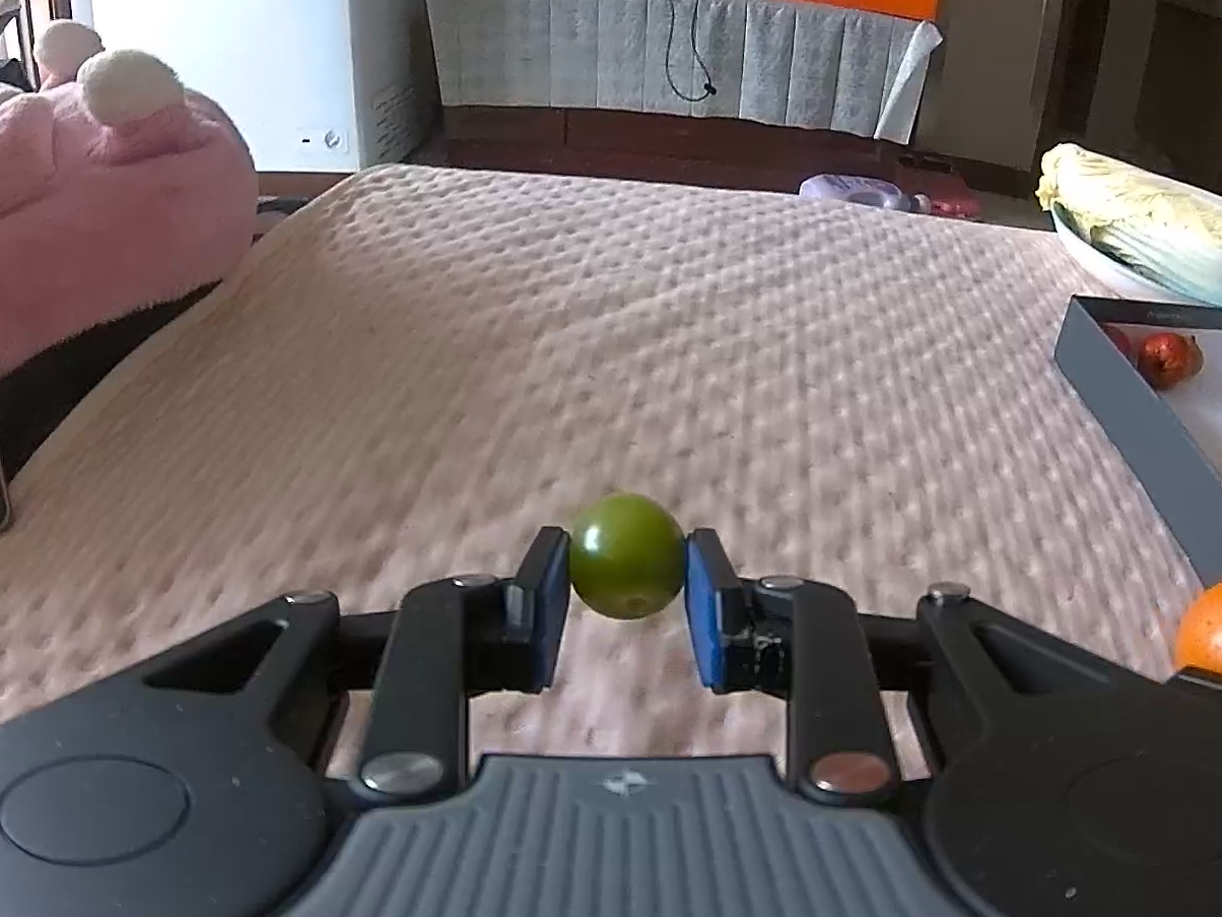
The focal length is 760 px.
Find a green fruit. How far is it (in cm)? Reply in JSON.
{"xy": [627, 555], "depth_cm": 14.8}
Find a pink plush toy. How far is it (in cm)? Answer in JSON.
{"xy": [109, 193], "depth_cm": 31.3}
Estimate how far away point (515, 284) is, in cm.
43.0
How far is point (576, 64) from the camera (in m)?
1.722
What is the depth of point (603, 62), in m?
1.709
